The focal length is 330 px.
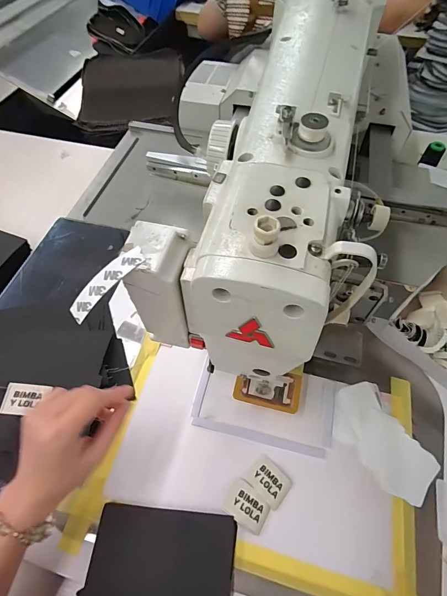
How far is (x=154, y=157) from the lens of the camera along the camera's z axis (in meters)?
0.603

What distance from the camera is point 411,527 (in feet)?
1.164

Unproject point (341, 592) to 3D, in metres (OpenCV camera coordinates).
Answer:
(0.118, 0.294, 0.331)

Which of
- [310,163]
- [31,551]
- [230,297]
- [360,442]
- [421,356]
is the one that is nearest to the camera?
[230,297]

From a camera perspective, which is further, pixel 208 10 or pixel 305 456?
pixel 208 10

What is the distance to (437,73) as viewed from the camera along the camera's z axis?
1.278 metres

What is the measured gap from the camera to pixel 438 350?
1.473ft

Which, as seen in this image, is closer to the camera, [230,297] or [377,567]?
[230,297]

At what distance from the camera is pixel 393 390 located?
0.430 meters

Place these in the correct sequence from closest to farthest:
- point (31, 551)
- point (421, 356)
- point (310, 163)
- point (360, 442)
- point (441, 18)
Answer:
1. point (310, 163)
2. point (31, 551)
3. point (360, 442)
4. point (421, 356)
5. point (441, 18)

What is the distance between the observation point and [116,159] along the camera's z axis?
72.6 centimetres

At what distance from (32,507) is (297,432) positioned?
0.283 metres

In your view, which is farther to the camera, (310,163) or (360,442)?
(360,442)

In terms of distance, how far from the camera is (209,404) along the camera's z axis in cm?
42.4

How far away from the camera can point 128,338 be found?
47.4 centimetres

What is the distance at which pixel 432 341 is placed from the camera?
448 millimetres

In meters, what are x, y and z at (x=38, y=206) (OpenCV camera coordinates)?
(-0.384, -0.191, 0.689)

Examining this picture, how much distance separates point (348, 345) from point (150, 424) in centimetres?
27.1

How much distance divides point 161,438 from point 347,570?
0.238 metres

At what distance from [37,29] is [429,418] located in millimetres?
1842

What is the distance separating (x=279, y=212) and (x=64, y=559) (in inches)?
15.71

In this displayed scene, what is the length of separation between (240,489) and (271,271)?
27.7 centimetres

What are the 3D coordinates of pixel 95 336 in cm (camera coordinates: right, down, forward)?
(-17.8, 5.4, 46.2)
